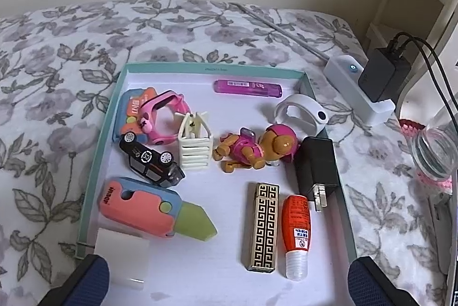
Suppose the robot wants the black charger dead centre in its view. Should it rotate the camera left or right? Right
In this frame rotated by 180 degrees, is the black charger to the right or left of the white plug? Left
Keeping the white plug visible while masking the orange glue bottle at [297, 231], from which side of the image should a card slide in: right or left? Right
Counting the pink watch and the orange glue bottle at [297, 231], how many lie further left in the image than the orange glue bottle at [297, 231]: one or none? One
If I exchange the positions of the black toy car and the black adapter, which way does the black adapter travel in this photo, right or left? Left
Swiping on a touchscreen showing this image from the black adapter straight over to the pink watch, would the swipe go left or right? Left
